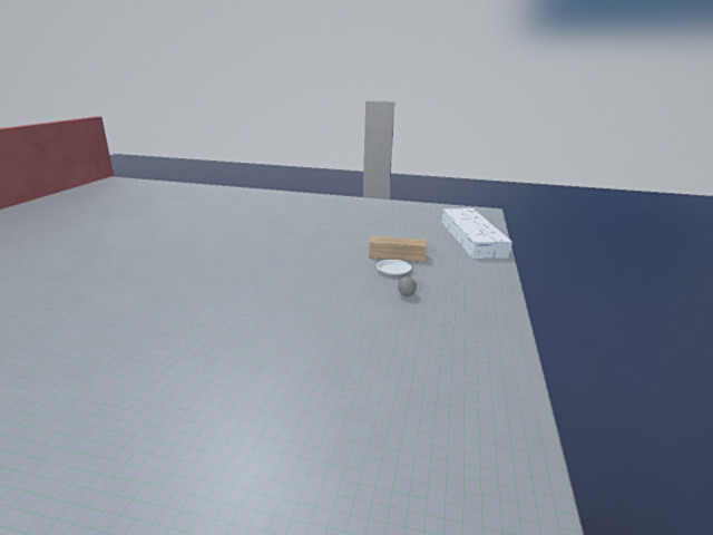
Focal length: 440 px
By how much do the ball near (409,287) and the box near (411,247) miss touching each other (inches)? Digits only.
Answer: 4.8
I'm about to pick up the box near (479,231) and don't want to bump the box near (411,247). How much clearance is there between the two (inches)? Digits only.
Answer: 3.4
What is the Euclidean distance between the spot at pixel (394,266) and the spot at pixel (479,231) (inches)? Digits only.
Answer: 8.2
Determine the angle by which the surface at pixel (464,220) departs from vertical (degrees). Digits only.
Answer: 89
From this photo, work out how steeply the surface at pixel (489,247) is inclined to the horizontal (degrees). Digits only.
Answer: 88
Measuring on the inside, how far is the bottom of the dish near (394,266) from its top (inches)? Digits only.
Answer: 0.3
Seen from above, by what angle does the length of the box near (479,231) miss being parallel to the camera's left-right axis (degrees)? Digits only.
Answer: 84
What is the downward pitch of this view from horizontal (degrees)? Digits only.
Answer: 24
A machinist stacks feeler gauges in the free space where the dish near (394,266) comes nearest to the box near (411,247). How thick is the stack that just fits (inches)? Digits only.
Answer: 0.8
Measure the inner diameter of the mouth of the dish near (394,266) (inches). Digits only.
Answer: 2.2
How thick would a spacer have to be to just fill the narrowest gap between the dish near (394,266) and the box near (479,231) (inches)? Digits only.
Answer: 5.3
